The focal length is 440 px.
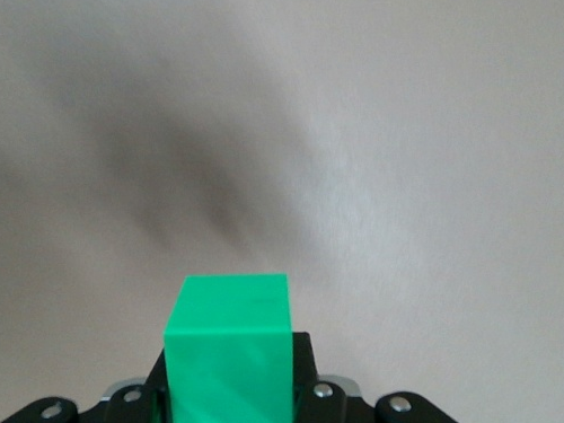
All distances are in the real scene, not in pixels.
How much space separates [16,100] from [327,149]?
0.17 m

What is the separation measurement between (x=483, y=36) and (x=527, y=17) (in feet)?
0.08

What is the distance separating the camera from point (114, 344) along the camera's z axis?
0.26 metres

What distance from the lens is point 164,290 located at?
25.4cm

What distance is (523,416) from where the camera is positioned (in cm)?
27.2

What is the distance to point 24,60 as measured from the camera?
0.23 m

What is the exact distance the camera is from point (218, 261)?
0.826 ft

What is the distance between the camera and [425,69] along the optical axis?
238mm

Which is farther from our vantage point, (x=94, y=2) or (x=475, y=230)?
(x=475, y=230)

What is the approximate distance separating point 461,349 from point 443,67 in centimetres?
16.4

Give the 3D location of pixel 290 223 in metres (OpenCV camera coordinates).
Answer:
(0.005, 0.007, 0.250)

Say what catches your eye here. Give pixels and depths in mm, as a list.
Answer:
- green cube [229,355]: 121 mm

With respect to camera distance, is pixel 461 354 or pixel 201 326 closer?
pixel 201 326

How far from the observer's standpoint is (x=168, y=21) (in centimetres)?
23.1

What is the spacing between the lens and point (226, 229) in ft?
0.82

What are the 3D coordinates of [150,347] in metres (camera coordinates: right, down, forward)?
(-0.078, 0.081, 0.259)

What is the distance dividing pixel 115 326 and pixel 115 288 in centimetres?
2.4

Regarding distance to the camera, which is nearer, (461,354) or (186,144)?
(186,144)
